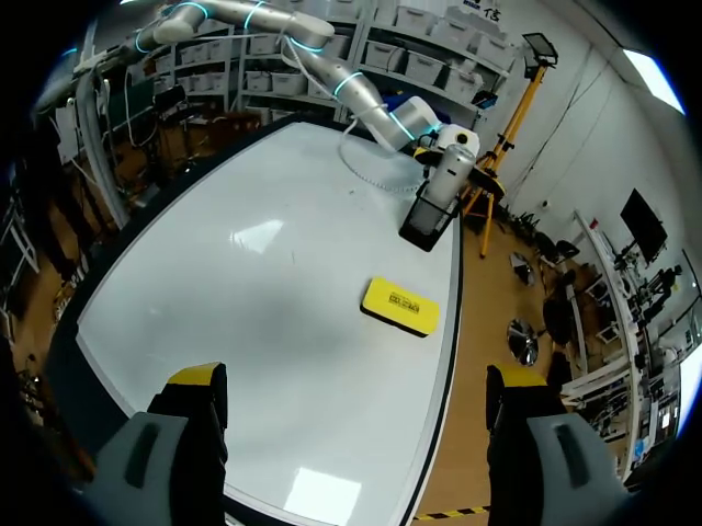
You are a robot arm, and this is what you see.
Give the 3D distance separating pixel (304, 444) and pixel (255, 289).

I get 21.5 cm.

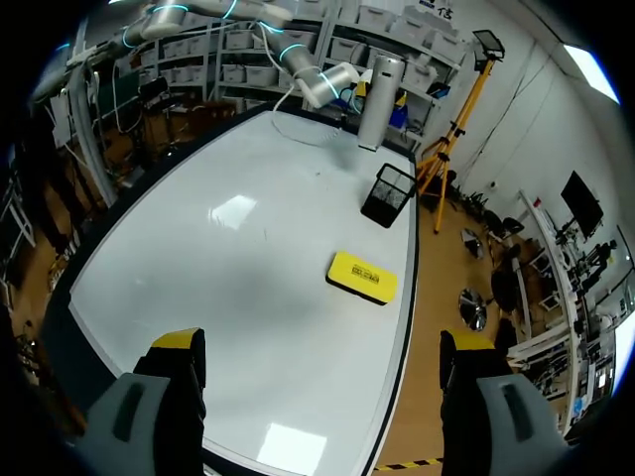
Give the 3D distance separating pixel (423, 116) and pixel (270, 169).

I get 214.2 cm.

